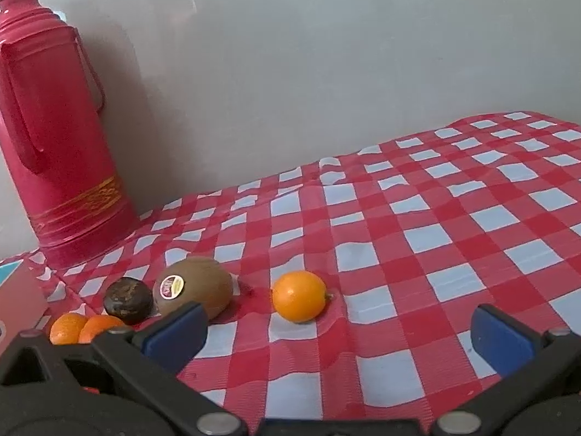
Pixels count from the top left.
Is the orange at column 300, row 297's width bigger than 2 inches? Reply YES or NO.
NO

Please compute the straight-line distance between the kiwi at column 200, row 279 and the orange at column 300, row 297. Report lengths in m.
Somewhere around 0.071 metres.

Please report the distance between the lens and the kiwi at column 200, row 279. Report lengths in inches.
It's 10.0 inches away.

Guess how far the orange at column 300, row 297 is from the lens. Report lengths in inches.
Close to 9.3 inches.

